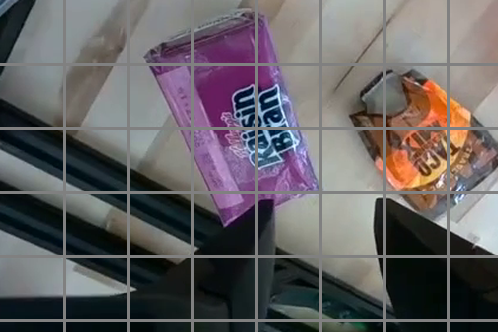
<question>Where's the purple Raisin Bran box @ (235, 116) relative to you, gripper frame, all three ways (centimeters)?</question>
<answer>left 3.1 cm / up 2.1 cm / forward 3.2 cm</answer>
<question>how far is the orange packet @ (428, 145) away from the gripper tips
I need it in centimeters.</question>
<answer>19.0 cm</answer>
